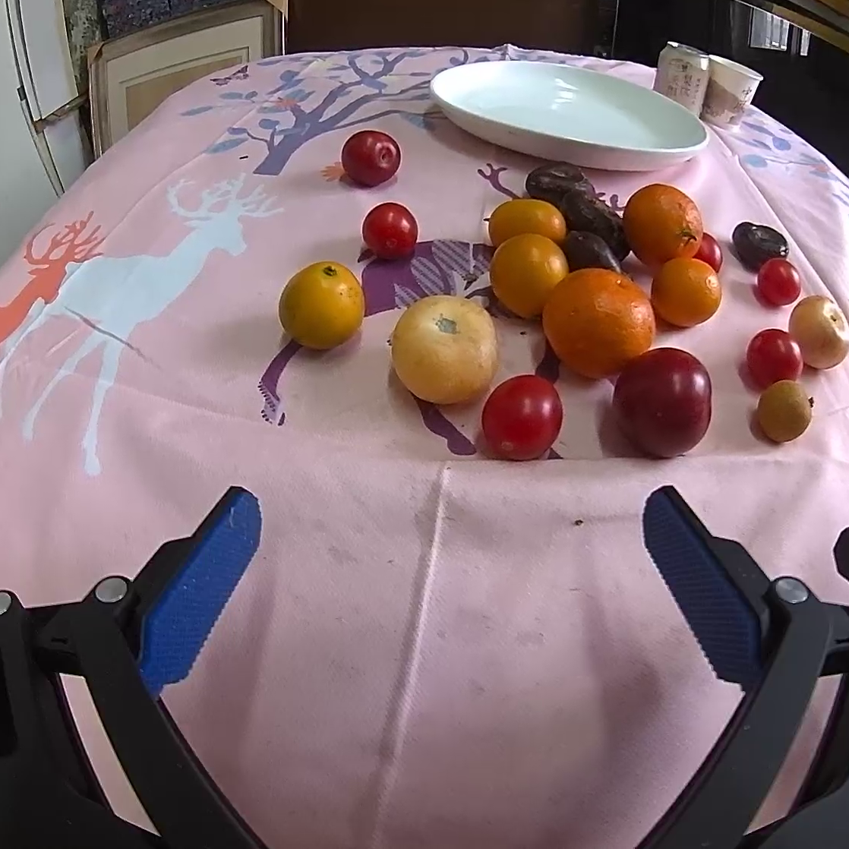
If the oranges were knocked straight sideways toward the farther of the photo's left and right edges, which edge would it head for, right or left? left
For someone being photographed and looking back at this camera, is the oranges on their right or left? left
